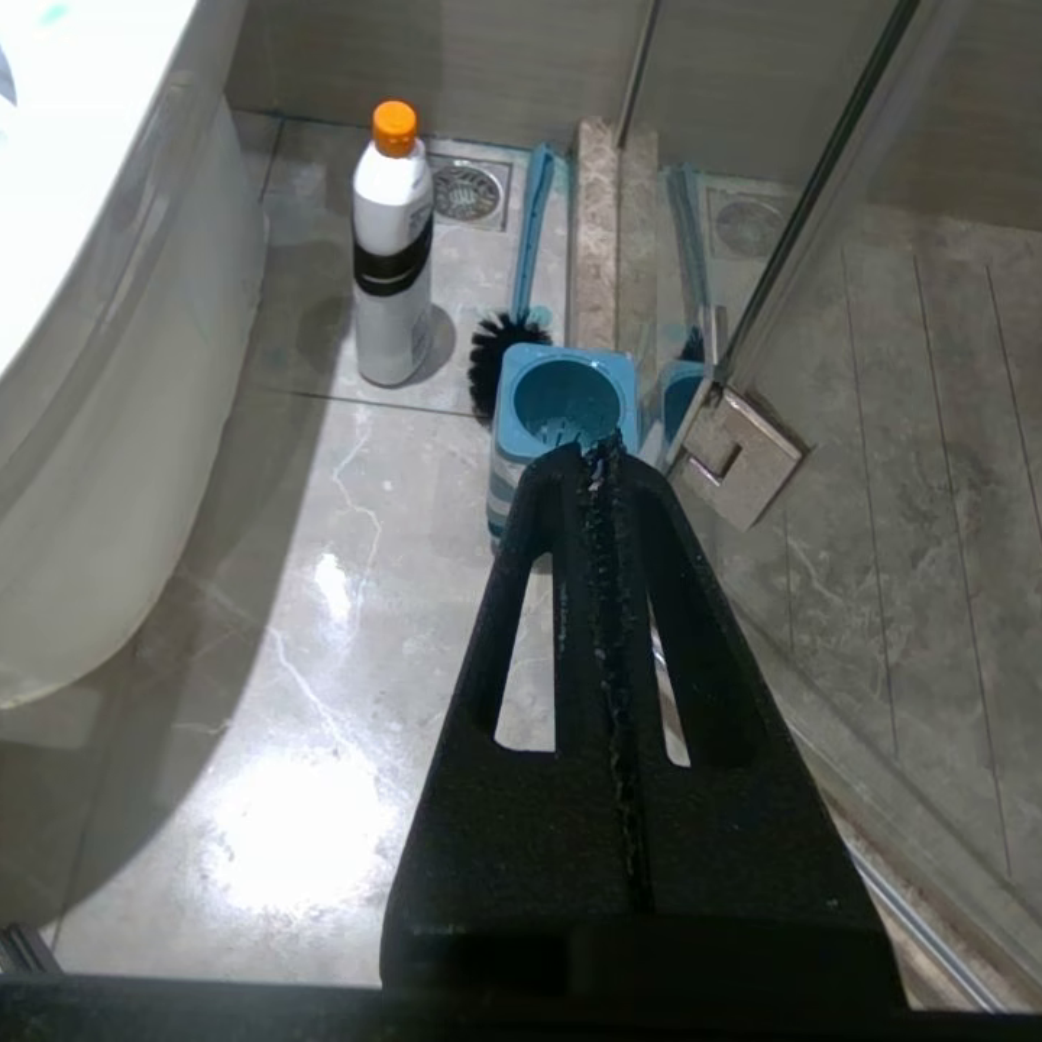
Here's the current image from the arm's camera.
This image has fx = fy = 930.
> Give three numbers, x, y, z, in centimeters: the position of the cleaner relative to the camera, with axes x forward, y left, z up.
(68.5, 7.7, 25.8)
